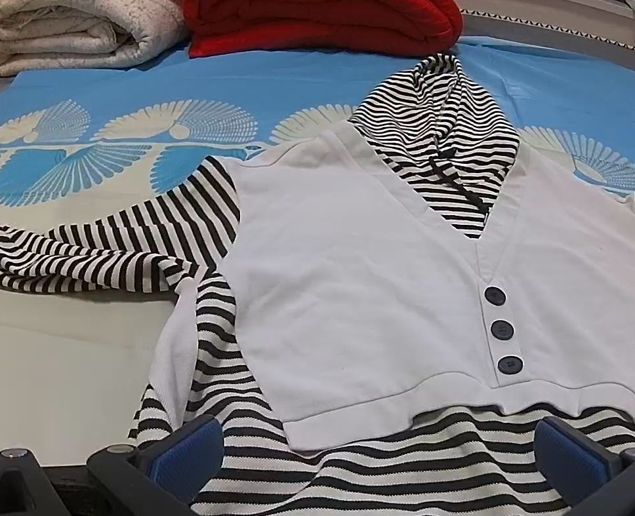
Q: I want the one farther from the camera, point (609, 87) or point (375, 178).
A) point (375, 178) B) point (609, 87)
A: B
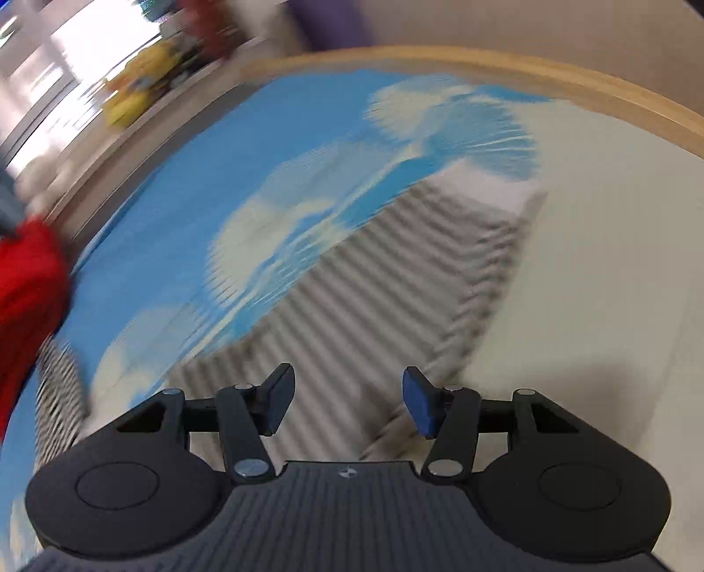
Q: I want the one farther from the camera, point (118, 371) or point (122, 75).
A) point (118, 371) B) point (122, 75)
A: B
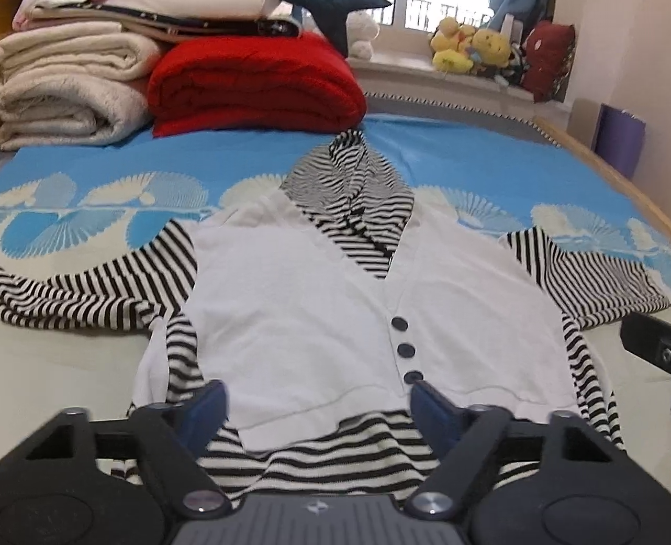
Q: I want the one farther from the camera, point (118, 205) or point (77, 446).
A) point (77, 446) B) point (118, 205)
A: B
